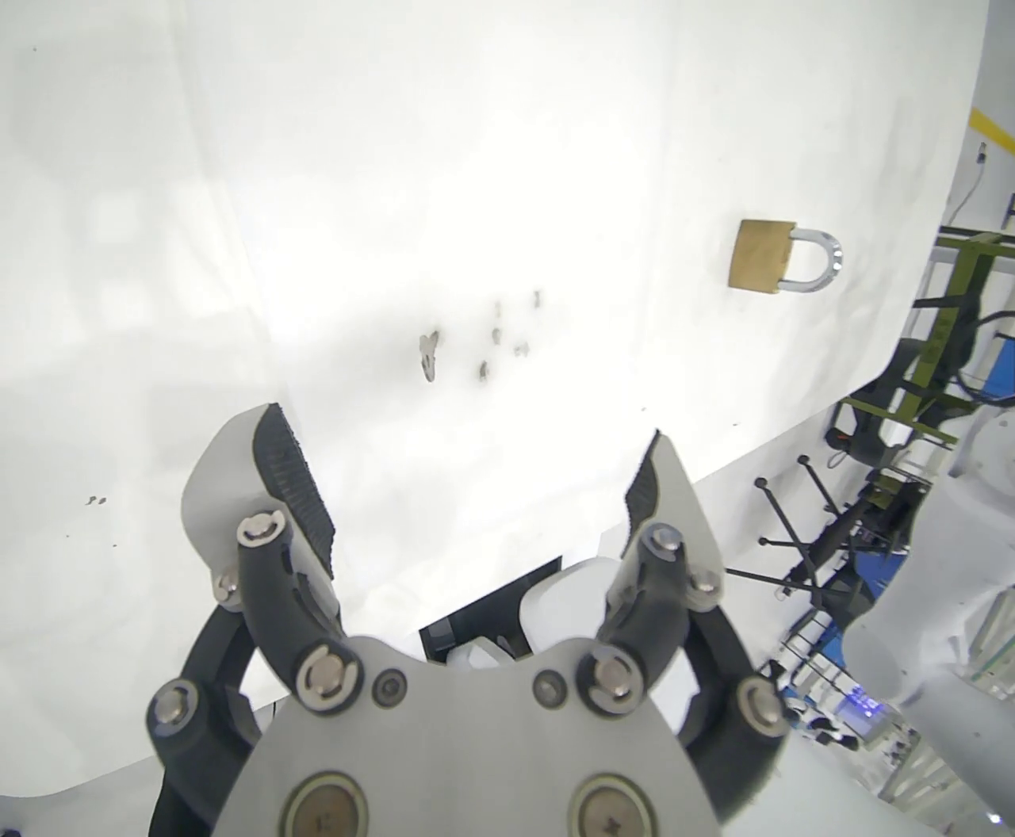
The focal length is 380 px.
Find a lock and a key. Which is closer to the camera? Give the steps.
Lock: pixel (764, 257), depth ≈ 23.8 cm
Key: pixel (428, 357), depth ≈ 18.1 cm
Comparison: 18.1 < 23.8
Answer: key
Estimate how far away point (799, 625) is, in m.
4.22
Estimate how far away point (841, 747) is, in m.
4.29
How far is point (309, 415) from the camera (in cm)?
16.9
